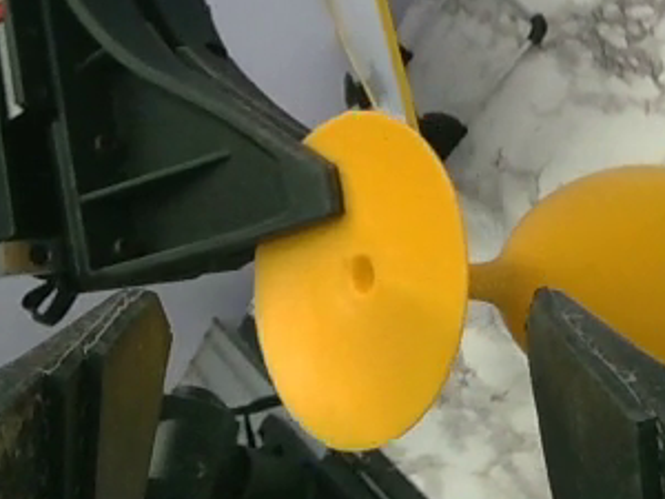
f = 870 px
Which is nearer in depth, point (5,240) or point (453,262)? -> Point (453,262) is closest.
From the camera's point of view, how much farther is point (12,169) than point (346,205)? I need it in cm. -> It's 4.6 centimetres farther away.
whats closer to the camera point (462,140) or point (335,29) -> That's point (462,140).
